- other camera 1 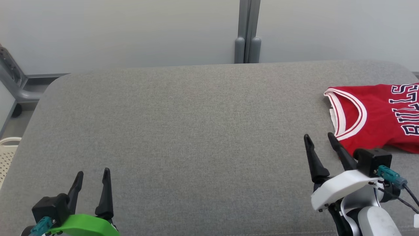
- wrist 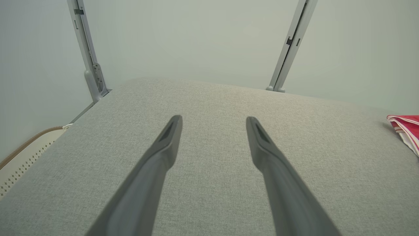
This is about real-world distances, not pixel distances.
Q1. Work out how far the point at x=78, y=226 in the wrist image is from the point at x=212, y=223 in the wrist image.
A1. about 170 millimeters

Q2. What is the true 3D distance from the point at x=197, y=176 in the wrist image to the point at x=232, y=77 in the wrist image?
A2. about 700 millimeters

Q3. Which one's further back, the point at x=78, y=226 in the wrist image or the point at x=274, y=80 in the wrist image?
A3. the point at x=274, y=80 in the wrist image

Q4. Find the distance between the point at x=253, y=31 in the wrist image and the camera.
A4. about 735 millimeters

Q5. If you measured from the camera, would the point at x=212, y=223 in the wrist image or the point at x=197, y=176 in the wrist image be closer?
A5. the point at x=212, y=223 in the wrist image

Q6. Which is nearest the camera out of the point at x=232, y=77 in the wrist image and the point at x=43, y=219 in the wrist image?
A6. the point at x=43, y=219 in the wrist image

